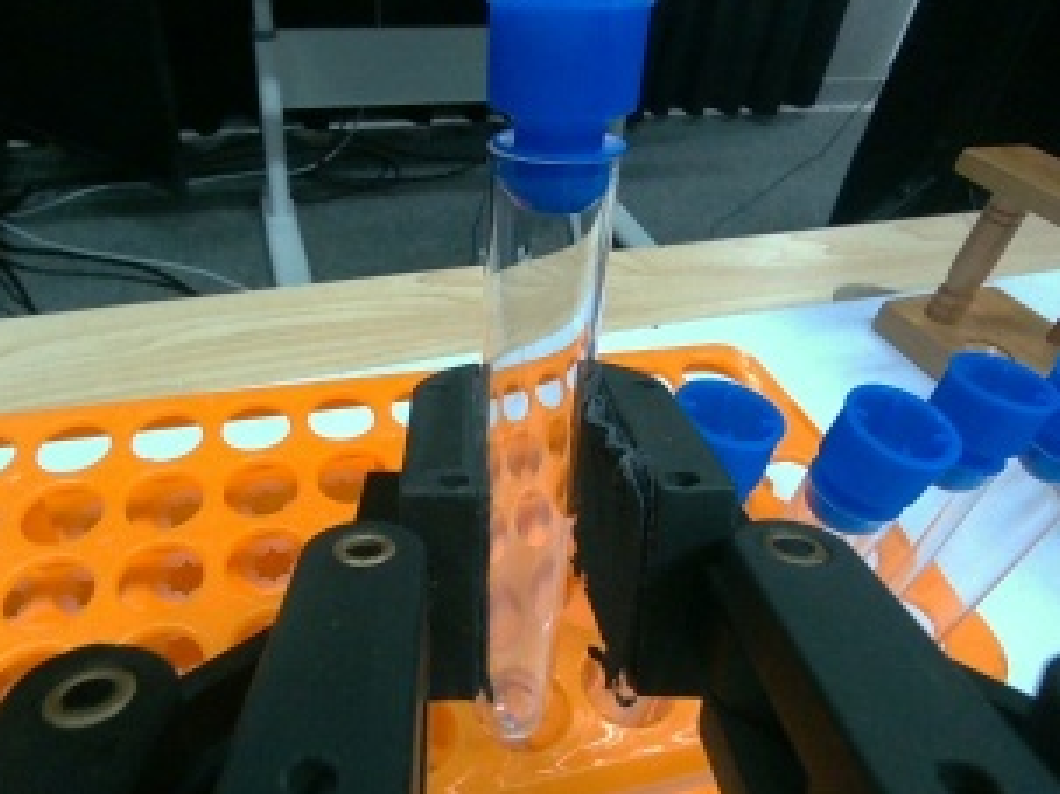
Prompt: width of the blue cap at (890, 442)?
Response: Roughly 1.5 cm.

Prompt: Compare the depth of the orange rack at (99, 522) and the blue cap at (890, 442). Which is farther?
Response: The orange rack.

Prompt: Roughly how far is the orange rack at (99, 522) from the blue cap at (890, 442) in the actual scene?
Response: Roughly 16.1 cm.

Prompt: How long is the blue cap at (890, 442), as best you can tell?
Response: Roughly 2.2 cm.

